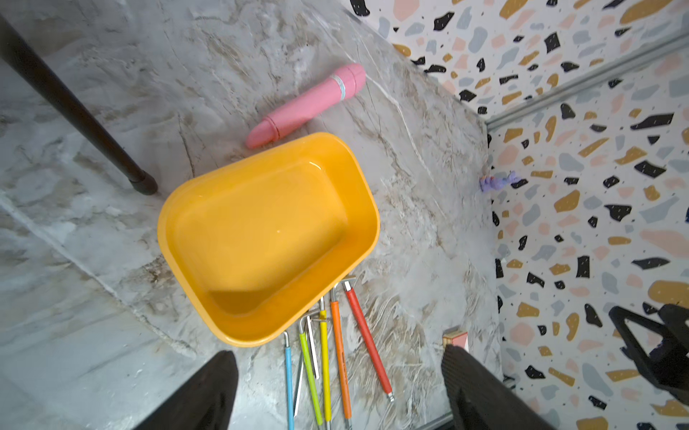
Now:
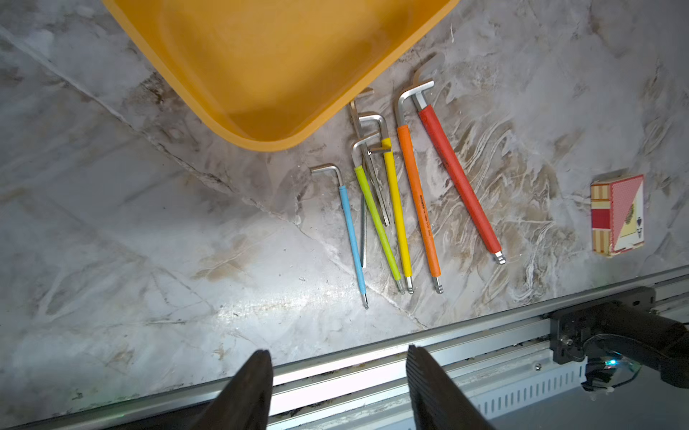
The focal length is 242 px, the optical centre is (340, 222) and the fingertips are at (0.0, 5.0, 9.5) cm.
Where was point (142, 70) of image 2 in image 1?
[147, 256]
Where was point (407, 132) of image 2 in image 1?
[337, 304]
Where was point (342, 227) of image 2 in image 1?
[283, 380]
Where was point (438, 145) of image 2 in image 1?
[355, 313]
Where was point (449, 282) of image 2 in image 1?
[357, 420]
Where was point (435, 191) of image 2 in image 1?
[351, 346]
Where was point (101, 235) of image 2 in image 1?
[47, 409]
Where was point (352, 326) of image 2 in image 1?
out of view
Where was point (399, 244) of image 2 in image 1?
[323, 392]
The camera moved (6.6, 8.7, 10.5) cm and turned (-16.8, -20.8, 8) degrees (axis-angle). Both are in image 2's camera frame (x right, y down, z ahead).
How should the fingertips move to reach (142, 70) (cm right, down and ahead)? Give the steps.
Match in image 1: (147, 256)
Lens distortion: small, but non-square pixels can throw off triangulation
Estimated depth ≈ 19.6 cm
Right of the camera ≈ -16.1 cm
Down from the camera ≈ -11.6 cm
From the fingertips = (right, down, depth) - fingertips = (-16.1, -11.6, 19.6) - (0.0, 5.0, 9.5) = (-16.1, -16.6, 10.1) cm
Is that point where the fingertips would close? no
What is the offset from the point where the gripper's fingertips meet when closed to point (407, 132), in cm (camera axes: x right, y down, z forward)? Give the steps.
Match in image 1: (337, 304)
Lens distortion: small, but non-square pixels can throw off triangulation
Estimated depth ≈ 24.7 cm
Right of the camera ≈ 6.8 cm
Down from the camera ≈ -8.7 cm
From the fingertips = (right, down, depth) - fingertips = (6.8, -8.7, 24.7) - (0.0, 5.0, 9.5) = (6.8, -13.7, 15.2) cm
Is that point where the fingertips would close? no
